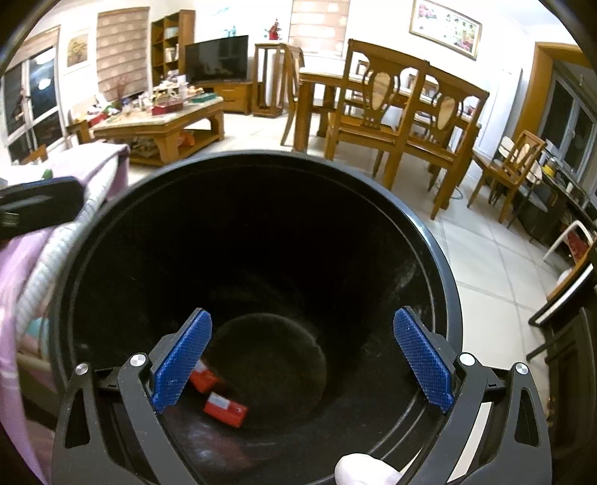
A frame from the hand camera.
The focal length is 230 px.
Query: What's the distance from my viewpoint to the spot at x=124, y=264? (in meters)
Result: It's roughly 0.163 m from the lens.
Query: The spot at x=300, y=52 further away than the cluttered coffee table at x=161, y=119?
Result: yes
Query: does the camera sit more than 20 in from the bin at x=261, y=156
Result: no
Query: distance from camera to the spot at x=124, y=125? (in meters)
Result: Depth: 1.331 m.
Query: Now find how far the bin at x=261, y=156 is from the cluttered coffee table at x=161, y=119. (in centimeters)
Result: I get 170.2 cm.
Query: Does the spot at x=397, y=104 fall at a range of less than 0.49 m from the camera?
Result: no
